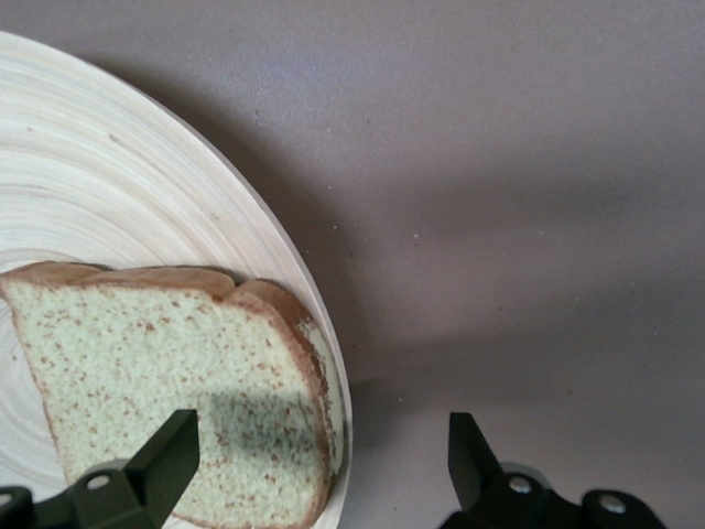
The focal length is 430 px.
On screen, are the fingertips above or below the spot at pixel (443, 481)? Above.
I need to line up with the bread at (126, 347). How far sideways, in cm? 7.5 centimeters to the left.
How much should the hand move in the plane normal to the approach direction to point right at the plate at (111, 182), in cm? 8.3 centimeters to the left and 9.2 centimeters up.
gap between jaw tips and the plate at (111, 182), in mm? About 124 millimeters.
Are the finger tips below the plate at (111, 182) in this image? Yes.
